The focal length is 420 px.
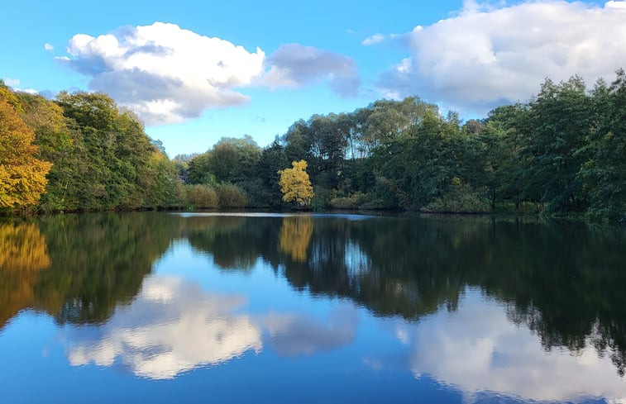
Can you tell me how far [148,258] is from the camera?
40.2ft

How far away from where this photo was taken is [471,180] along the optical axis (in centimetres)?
4034

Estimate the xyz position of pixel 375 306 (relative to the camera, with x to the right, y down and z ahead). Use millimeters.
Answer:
(1070, 1788, 7105)

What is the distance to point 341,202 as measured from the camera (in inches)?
1999

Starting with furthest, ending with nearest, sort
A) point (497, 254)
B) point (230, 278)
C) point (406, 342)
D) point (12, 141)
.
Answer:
point (12, 141)
point (497, 254)
point (230, 278)
point (406, 342)

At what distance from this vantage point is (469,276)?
32.0ft

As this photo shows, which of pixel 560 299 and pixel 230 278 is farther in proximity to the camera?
pixel 230 278

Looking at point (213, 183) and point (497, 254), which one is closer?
point (497, 254)

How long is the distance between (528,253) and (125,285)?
37.7ft

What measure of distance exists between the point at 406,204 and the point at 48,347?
4217 cm

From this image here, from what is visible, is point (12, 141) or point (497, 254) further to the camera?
point (12, 141)

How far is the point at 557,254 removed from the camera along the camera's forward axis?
12.8 metres

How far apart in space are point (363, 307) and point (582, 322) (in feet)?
10.8

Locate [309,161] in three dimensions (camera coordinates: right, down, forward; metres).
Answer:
(-0.46, -5.68, 58.53)

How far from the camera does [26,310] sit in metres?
6.68

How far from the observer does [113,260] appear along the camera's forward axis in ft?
37.7

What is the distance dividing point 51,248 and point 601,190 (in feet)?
70.7

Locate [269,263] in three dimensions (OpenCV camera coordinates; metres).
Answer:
(-1.17, 1.69, 11.39)

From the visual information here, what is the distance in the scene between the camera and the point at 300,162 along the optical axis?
53250 millimetres

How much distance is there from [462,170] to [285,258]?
103 feet

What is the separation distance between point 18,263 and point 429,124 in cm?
3675

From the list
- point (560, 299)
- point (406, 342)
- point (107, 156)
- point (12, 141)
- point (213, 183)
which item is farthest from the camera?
point (213, 183)

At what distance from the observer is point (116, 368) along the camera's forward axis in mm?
4590
